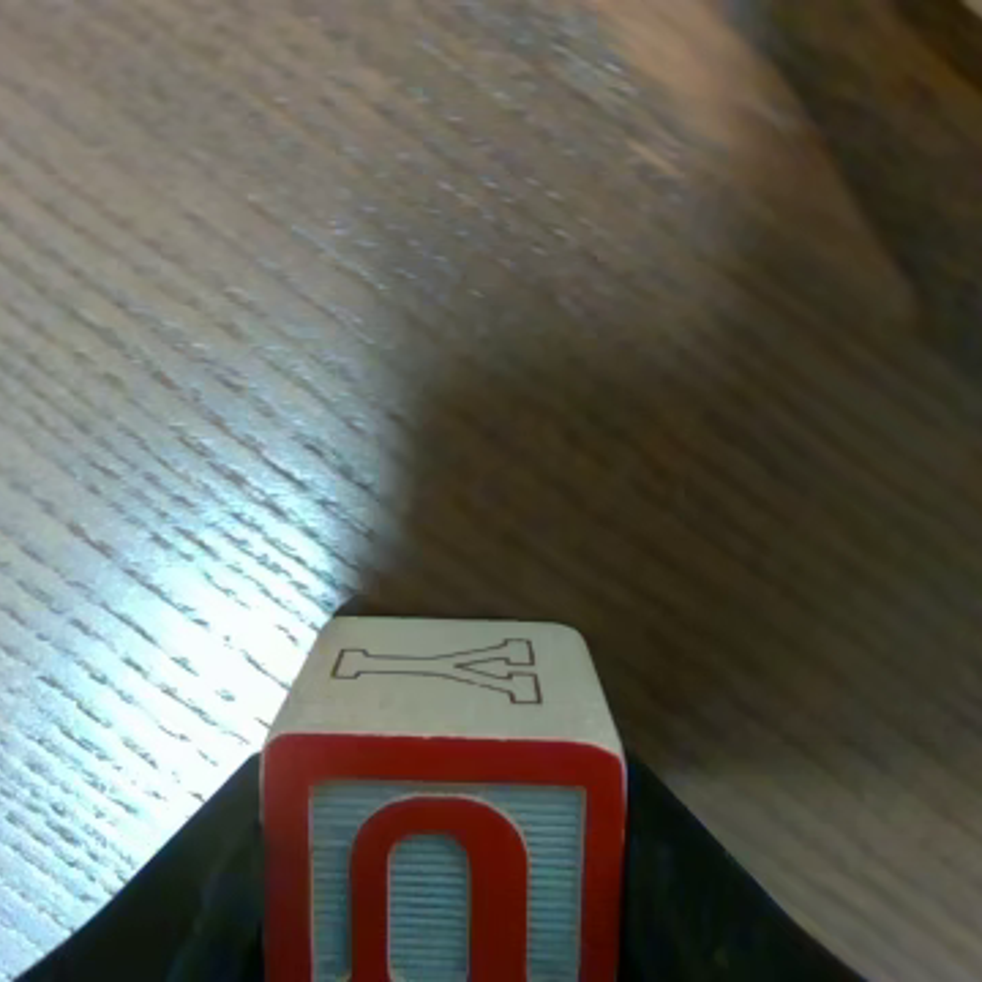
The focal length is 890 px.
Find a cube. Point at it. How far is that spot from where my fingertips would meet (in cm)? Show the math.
Where the fingertips would meet: pixel (420, 805), depth ≈ 9.5 cm
Cube: pixel (443, 751), depth ≈ 7.2 cm
Ahead = object depth - fingertip depth = 7.2 - 9.5 = -2.3 cm
Right of the fingertips ≈ 0.2 cm
Down from the fingertips ≈ -1.3 cm
Straight-line distance = √(ahead² + right² + down²) = √((-2.3)² + 0.2² + (-1.3)²) = 2.6 cm
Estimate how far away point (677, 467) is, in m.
0.097
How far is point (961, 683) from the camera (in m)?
0.098
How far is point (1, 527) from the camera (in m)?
0.107
